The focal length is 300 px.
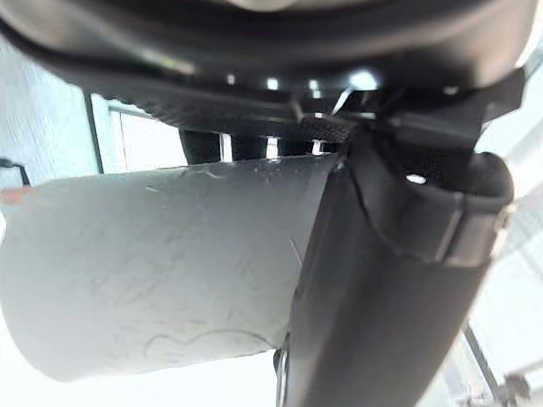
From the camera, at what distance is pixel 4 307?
9.3 centimetres

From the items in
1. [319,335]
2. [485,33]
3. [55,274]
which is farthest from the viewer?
[55,274]

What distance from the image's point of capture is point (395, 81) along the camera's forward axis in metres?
0.051

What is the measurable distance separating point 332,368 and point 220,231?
48 millimetres

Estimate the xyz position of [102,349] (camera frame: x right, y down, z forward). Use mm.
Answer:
(-49, 43, 93)

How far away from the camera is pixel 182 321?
8.8 centimetres

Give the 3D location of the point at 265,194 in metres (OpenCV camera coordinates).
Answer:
(-0.002, -0.003, 0.095)

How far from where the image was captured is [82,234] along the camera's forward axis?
0.096 meters

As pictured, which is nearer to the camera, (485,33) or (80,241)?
(485,33)

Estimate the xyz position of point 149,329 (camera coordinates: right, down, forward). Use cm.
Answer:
(-3.4, 3.6, 8.9)

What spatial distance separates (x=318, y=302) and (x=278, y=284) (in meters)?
0.021

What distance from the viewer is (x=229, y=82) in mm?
52

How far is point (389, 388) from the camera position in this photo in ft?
0.211

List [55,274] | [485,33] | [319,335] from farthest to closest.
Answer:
[55,274]
[319,335]
[485,33]

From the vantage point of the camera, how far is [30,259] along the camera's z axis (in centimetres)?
9.3

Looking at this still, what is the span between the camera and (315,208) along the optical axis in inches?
3.58

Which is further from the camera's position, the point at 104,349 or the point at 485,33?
the point at 104,349

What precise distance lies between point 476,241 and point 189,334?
0.078 m

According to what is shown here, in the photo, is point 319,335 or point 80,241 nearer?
point 319,335

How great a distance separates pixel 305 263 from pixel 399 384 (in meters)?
0.034

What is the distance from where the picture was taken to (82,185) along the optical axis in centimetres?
10.6

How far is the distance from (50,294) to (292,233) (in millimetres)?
71

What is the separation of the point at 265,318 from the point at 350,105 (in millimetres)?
62
